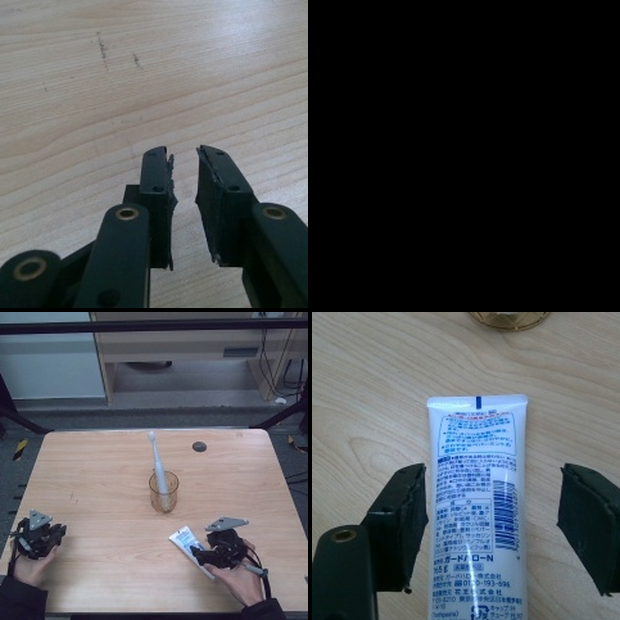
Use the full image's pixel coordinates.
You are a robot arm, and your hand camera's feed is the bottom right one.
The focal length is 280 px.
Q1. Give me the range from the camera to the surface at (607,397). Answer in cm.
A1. 17.4 cm

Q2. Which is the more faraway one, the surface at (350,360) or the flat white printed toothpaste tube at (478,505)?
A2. the surface at (350,360)

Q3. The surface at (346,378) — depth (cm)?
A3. 20.0 cm

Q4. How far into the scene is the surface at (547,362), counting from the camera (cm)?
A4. 18.9 cm

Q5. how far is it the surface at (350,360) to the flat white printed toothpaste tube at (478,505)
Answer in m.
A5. 0.154 m

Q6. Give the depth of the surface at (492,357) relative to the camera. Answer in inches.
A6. 7.7 in

